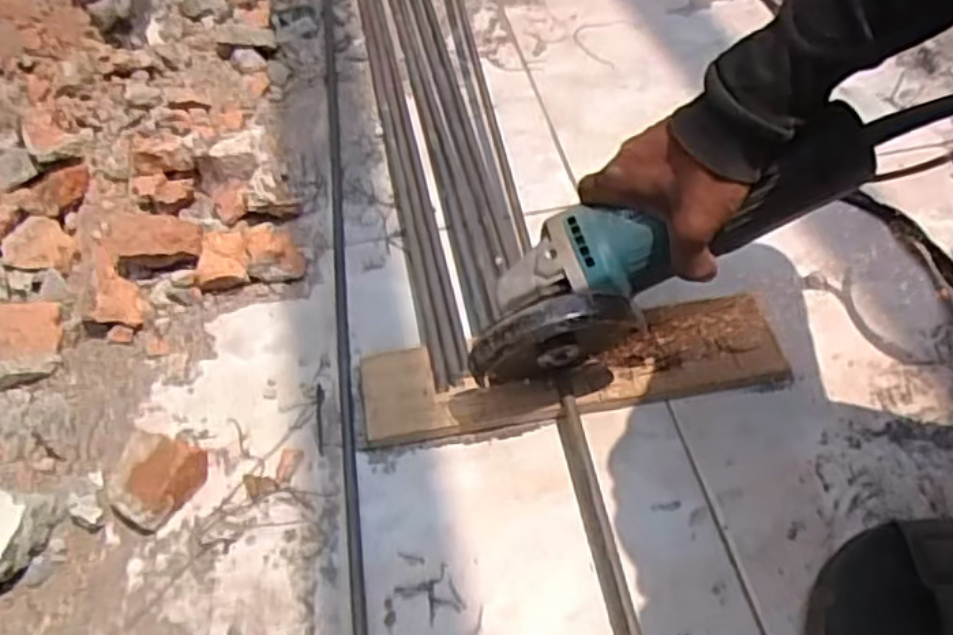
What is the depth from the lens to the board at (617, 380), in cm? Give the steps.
Opposite edges: (361, 402), (775, 335)
Real span across the line of sight: about 29.2 cm
Span in pixels = sqrt((775 - 361)^2 + (402 - 335)^2) = 419 px
Focal length: about 830 px
Depth = focal length * real span / span in pixels = 830 * 29.2 / 419 = 57.8 cm
